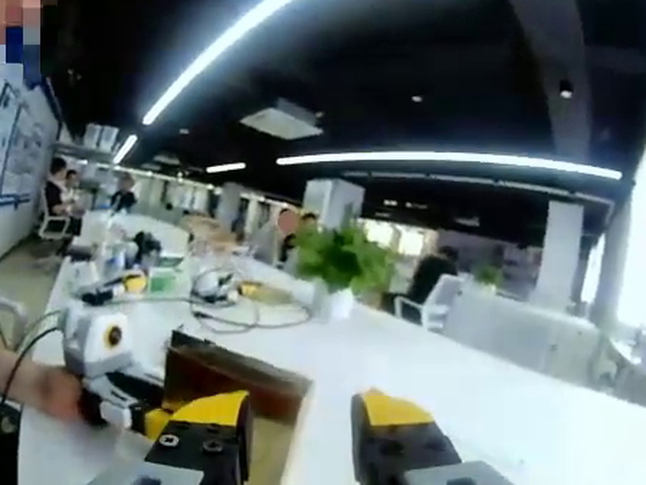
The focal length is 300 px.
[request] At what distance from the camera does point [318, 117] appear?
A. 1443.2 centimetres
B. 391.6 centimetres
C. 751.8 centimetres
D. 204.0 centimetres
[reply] B
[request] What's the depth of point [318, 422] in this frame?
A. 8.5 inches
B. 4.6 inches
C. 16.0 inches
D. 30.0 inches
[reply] C
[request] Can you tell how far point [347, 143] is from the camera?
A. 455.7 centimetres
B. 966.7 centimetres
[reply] A
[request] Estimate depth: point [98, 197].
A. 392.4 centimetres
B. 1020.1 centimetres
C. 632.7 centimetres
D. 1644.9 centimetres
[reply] A
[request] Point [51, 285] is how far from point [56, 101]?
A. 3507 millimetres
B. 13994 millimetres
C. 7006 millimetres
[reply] A
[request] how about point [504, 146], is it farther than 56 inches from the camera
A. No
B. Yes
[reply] B
